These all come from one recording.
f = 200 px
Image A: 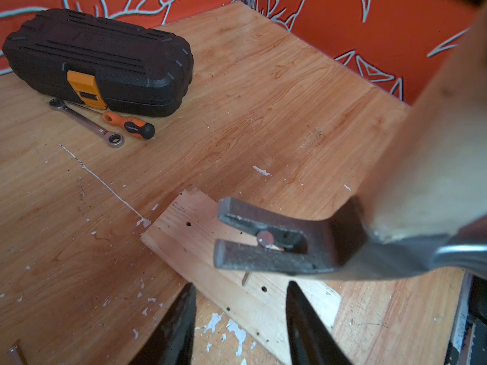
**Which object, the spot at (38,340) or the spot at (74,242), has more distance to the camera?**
the spot at (74,242)

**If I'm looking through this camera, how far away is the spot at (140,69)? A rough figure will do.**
about 287 mm

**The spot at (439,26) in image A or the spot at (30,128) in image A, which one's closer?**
the spot at (30,128) in image A

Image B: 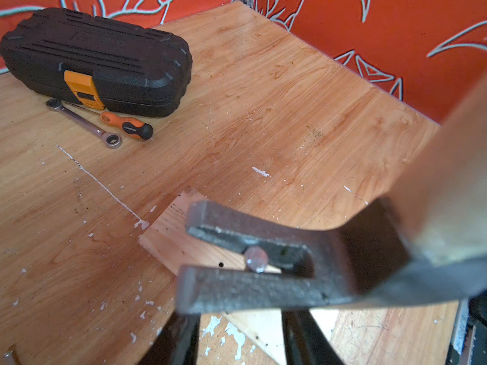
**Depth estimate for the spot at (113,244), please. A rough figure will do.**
about 238 mm

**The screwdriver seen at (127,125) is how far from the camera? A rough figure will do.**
about 293 mm

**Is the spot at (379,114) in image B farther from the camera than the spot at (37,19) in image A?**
yes

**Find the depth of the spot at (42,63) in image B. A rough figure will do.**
about 272 mm

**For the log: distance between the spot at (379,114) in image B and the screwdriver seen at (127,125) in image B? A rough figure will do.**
about 473 mm

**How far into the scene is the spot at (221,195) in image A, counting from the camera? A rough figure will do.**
about 288 mm

